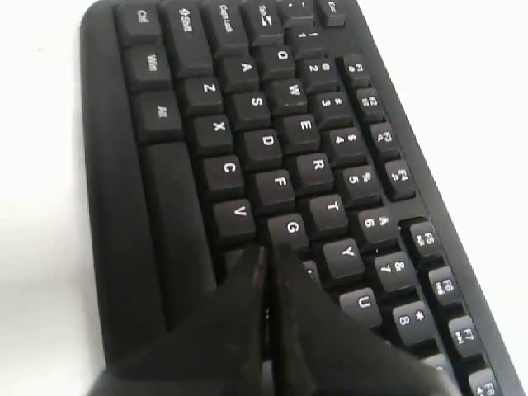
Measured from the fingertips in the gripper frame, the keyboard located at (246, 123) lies 8 mm left, 36 mm up and 70 mm forward.
